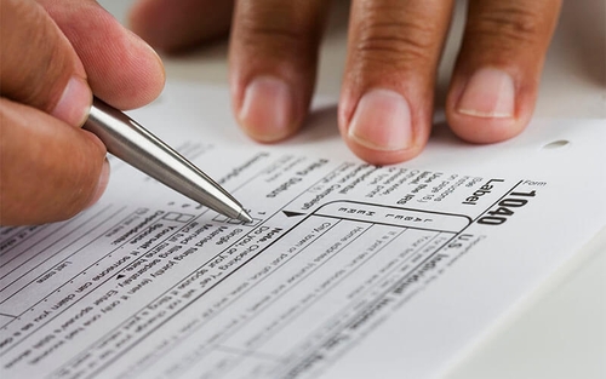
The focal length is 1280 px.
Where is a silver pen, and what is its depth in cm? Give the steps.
Position in the image: (159, 160)
Opposite edges: (90, 113), (251, 220)
Apparent size = sqrt((251 - 90)**2 + (220 - 113)**2) = 193 px
Real size ~ 3.9 cm
Distance from the camera = focal length * real size / apparent size = 1280 * 3.9 / 193 = 25.9 cm
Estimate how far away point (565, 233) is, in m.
0.237
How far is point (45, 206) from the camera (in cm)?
24.3
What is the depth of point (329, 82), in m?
0.333
